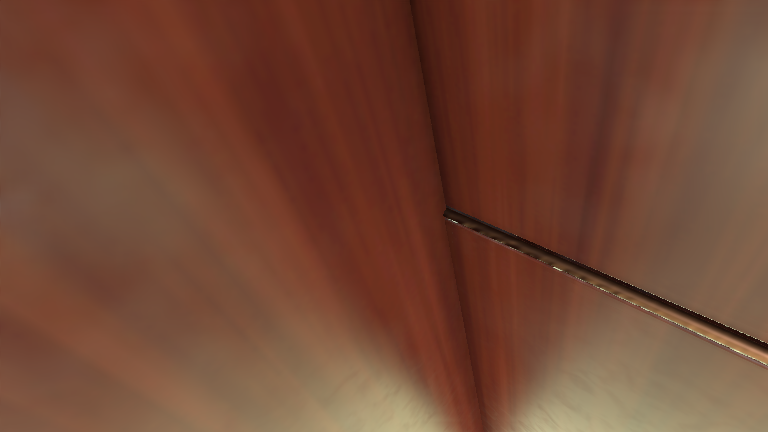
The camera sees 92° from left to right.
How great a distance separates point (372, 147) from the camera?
249 millimetres

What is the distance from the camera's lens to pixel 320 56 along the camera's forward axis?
0.199 meters

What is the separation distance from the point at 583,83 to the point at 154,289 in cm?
23.5

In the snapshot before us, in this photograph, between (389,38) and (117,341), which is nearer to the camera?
(117,341)

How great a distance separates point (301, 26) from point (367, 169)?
97mm

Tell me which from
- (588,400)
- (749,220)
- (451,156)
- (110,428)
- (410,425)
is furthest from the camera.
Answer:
(410,425)

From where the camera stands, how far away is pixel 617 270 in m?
0.239

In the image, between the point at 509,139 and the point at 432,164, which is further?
the point at 432,164

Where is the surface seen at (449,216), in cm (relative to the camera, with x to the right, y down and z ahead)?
(5.9, 0.0, 33.3)

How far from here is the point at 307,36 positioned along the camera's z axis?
0.624ft

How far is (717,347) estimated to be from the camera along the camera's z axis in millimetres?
213

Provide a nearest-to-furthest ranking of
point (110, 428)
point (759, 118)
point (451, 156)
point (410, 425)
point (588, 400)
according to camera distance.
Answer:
1. point (759, 118)
2. point (110, 428)
3. point (451, 156)
4. point (588, 400)
5. point (410, 425)

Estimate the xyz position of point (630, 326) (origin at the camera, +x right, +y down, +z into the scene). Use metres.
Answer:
(0.168, 0.075, 0.253)

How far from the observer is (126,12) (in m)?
0.139

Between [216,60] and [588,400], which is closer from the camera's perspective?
[216,60]

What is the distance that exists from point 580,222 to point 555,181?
32mm

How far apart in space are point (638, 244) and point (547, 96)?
4.01 inches

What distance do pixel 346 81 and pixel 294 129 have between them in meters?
0.043

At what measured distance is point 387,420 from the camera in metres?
0.410

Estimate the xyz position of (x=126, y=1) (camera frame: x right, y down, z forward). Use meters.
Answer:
(-0.096, -0.080, 0.138)

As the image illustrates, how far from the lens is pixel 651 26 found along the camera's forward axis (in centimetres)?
15.0

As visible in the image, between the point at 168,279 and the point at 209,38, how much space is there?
11.6 centimetres

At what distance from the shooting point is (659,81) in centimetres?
15.9
